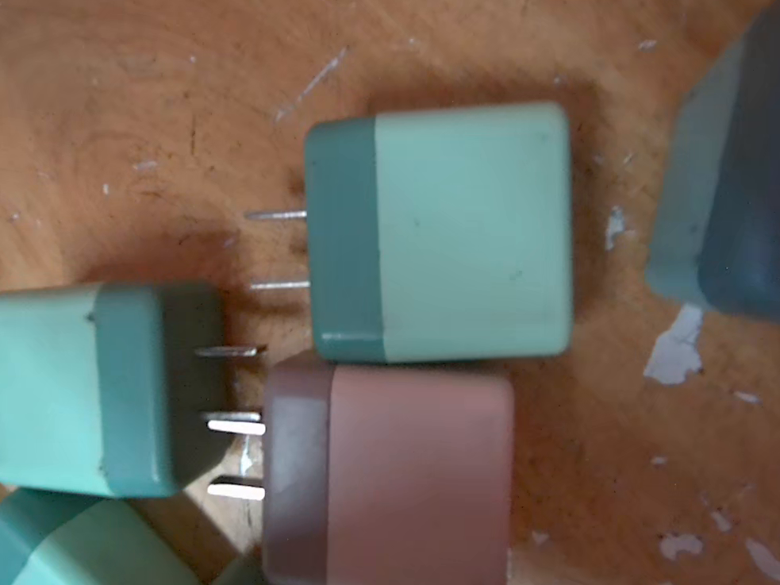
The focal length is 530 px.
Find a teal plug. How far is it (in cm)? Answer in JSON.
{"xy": [439, 190], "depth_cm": 8.9}
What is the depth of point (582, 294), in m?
0.111
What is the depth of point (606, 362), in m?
0.111
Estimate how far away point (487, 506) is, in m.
0.092
